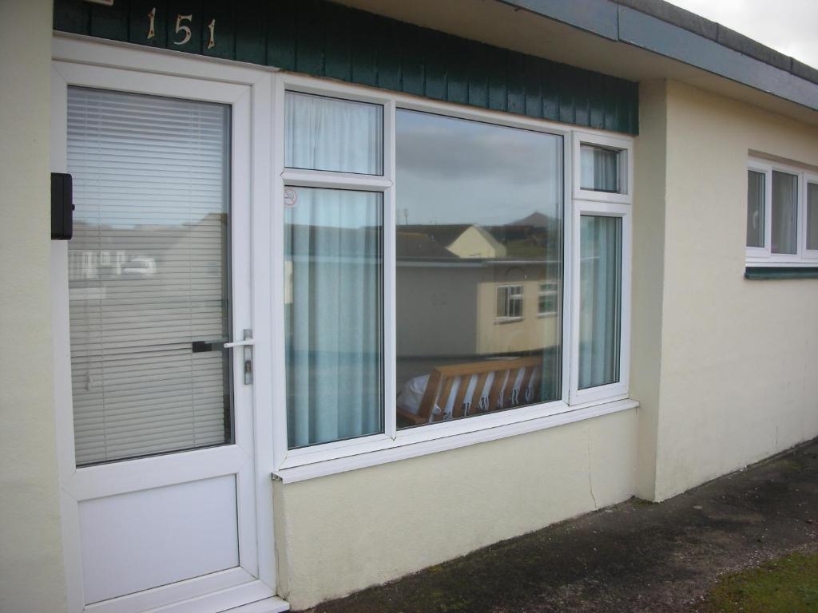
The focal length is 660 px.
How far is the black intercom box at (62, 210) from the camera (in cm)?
258.0
